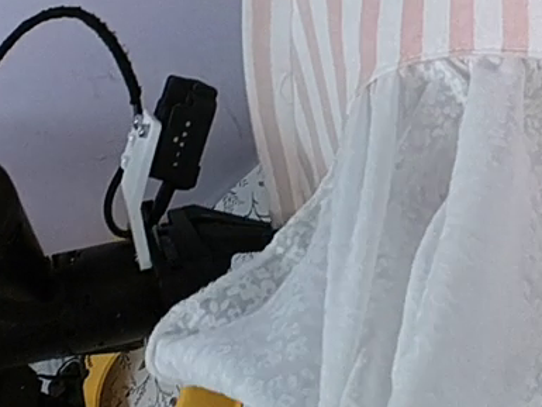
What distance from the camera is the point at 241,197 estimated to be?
2.023 ft

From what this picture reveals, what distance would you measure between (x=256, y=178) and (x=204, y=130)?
394 millimetres

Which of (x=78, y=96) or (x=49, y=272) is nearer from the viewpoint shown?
(x=49, y=272)

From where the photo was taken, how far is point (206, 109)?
225 mm

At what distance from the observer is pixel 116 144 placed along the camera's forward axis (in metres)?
0.619

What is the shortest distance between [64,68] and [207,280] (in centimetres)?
43.1

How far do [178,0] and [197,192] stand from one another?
0.908 feet

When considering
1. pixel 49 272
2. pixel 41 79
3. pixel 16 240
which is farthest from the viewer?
pixel 41 79

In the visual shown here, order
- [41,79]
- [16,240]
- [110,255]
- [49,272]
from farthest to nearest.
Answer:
[41,79]
[110,255]
[49,272]
[16,240]

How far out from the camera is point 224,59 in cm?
62.8

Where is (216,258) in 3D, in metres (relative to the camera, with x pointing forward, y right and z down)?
(0.244, -0.028, 0.028)

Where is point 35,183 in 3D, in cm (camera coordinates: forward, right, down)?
(59.2, -31.5, -2.0)

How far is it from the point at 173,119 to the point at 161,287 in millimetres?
80

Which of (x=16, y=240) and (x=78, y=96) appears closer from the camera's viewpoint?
(x=16, y=240)

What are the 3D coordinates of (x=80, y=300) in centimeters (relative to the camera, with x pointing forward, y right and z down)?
(22.7, -9.5, 5.0)

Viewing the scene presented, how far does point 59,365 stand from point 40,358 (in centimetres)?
44.6

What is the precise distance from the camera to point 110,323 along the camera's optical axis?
0.762 ft

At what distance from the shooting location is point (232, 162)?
0.708m

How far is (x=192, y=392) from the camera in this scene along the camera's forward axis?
0.429 meters

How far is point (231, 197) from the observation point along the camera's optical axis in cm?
62.9

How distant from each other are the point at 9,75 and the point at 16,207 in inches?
16.75

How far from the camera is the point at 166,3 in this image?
0.555 m
